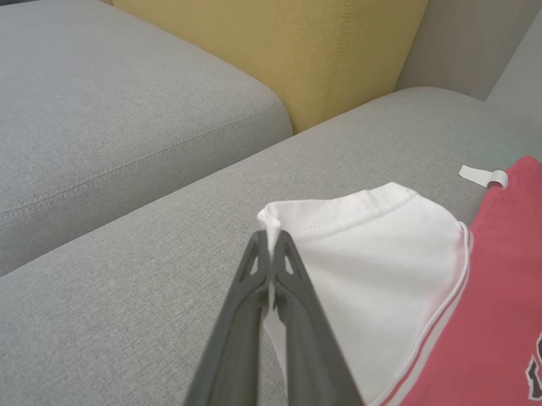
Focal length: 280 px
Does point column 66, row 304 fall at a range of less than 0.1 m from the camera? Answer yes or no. No
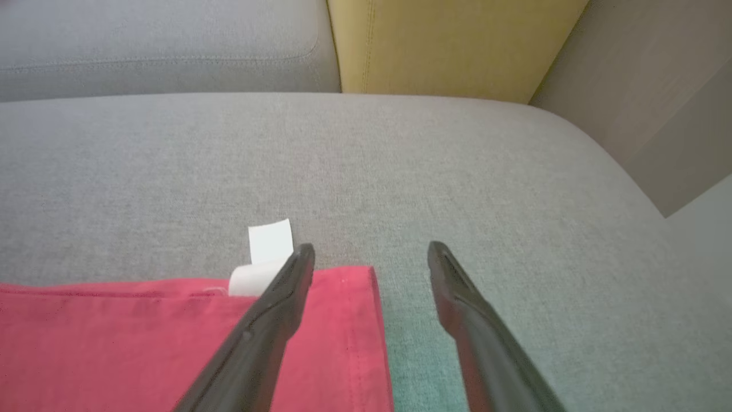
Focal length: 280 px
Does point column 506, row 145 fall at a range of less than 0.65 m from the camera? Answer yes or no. Yes
